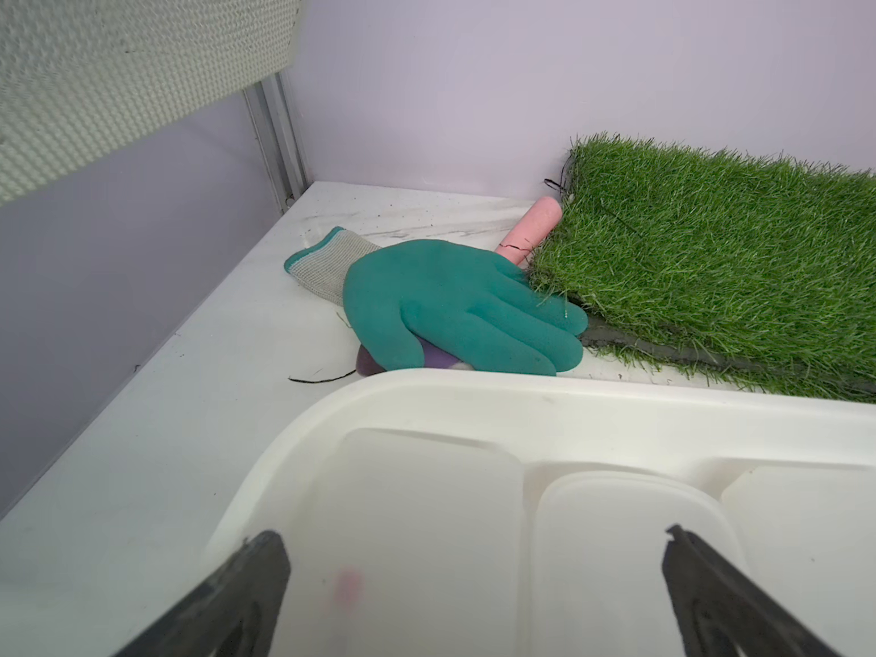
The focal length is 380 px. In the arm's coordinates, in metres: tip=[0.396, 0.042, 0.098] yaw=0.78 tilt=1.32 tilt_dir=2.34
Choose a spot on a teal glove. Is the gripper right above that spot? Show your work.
Teal glove: at (447, 292)
Going straight down, the gripper lands at: (480, 600)
Error right in the image ≈ -0.021 m
Error up in the image ≈ 0.173 m
Image right, in the arm's axes = (cos(yaw), sin(yaw)) = (cos(0.78), sin(0.78)) = (0.711, 0.703)
Image up, in the arm's axes = (-sin(yaw), cos(yaw)) = (-0.703, 0.711)
Move = error right * image right + error up * image up = -0.021 * (0.711, 0.703) + 0.173 * (-0.703, 0.711) = (-0.137, 0.108) m
New position = tip + move = (0.396, 0.042) + (-0.137, 0.108) = (0.259, 0.150) m
Distance to move = sqrt((-0.137)^2 + 0.108^2) = 0.174 m
Lined up (within 0.02 m)? 0.174 >= 0.02, so no
